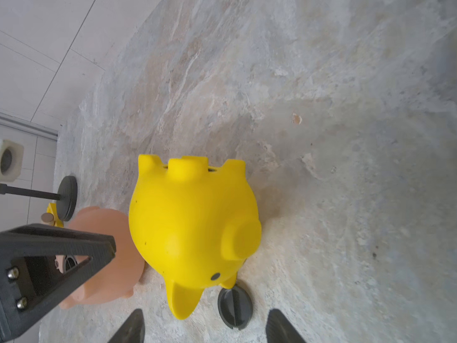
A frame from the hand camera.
The loose black plug @ (236, 308) lies to the gripper's right.
The distance from the fingertips to the yellow piggy bank @ (194, 226) is 5.2 cm.
The forward offset of the loose black plug @ (236, 308) from the gripper's fingertips along the approach axis is 7.5 cm.
